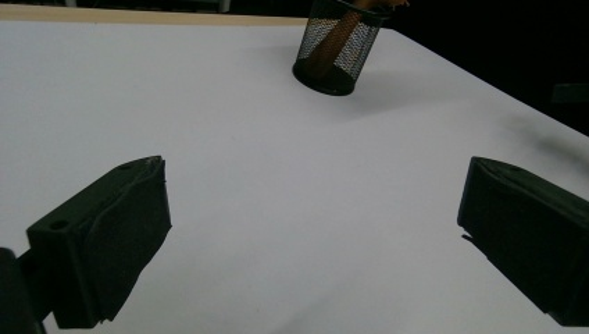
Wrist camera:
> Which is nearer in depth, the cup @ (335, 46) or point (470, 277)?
I'd say point (470, 277).
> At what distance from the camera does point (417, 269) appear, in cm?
Point (417, 269) sits about 20.5 centimetres away.
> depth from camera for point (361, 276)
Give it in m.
I'd estimate 0.189 metres.
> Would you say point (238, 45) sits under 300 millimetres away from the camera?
no
